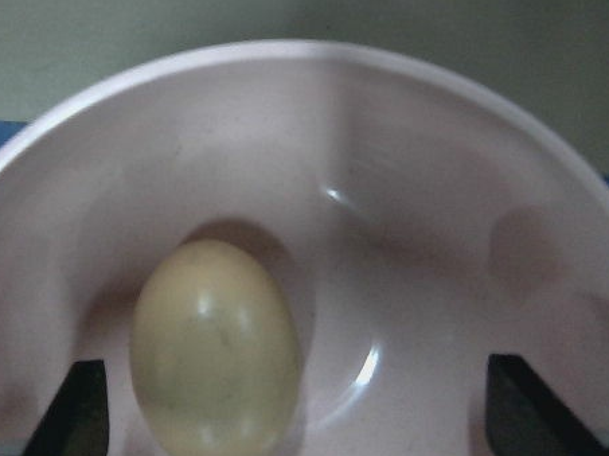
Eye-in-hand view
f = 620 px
1. Up or down, and how much, to bring the fingers in line with the egg in the wrist camera picture? Use a full sentence.
In gripper coordinates, the vertical delta from the gripper's pointing axis to the egg is 1.3 cm up.
2. Compute the lateral displacement of the egg from the center of the fingertips. Use a full sentence.
Laterally, the egg lies away from the gripper tips by 1.9 cm to the left.
